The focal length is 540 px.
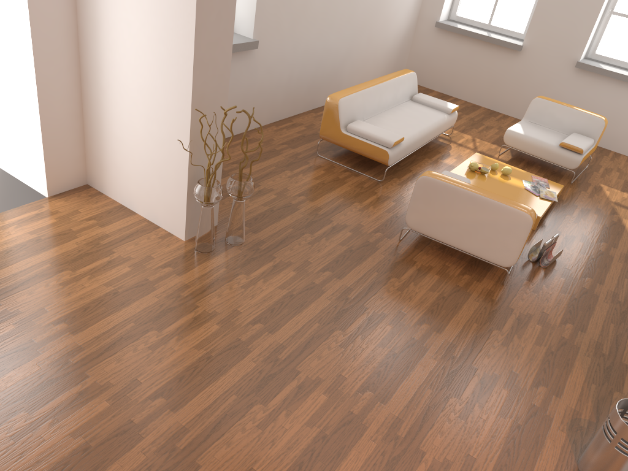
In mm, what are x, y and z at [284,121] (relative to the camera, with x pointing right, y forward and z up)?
(-352, 6440, 1354)

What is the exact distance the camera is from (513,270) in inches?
175

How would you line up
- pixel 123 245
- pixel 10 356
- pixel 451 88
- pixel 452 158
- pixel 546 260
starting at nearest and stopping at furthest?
1. pixel 10 356
2. pixel 123 245
3. pixel 546 260
4. pixel 452 158
5. pixel 451 88

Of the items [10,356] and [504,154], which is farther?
[504,154]

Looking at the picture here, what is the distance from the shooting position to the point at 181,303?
3.44 meters

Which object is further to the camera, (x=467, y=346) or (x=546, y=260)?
(x=546, y=260)

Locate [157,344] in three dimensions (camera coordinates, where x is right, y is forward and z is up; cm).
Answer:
(-90, 312, -62)

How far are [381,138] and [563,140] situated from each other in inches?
101

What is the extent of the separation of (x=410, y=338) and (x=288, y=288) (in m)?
0.89

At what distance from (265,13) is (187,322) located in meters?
3.47

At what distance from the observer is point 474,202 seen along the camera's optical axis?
4.04 meters

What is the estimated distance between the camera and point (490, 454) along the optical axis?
9.36ft

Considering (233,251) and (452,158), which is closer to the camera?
(233,251)

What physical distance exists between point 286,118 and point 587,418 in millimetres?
4578

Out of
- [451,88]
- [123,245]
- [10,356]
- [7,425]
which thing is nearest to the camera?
[7,425]

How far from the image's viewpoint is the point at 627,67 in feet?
24.3

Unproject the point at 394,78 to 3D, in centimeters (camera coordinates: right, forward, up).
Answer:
(94, 637, 184)

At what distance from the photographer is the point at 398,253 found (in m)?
4.38

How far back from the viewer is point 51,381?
2781 mm

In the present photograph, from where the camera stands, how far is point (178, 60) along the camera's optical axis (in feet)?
11.2

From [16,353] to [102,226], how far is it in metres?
1.31

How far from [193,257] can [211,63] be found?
1.33 metres

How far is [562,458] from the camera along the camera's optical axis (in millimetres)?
2911
